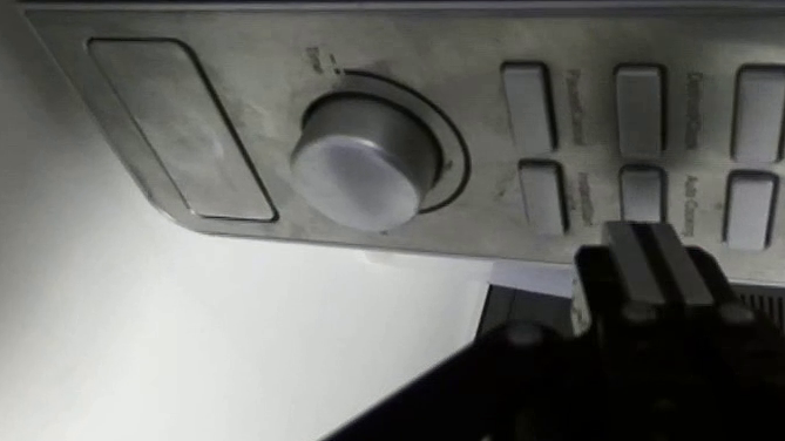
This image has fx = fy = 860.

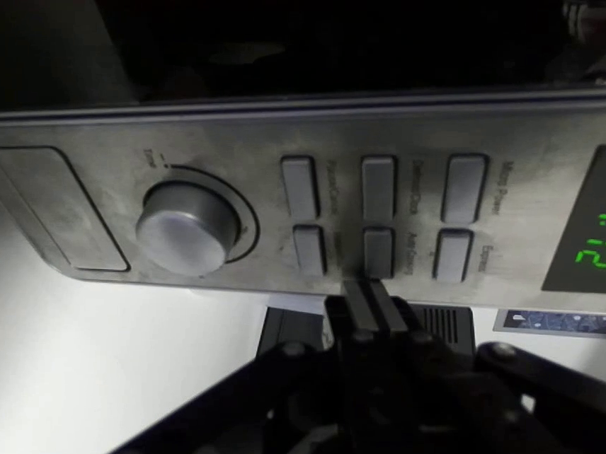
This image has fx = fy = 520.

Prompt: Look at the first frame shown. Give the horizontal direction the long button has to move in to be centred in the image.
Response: Left.

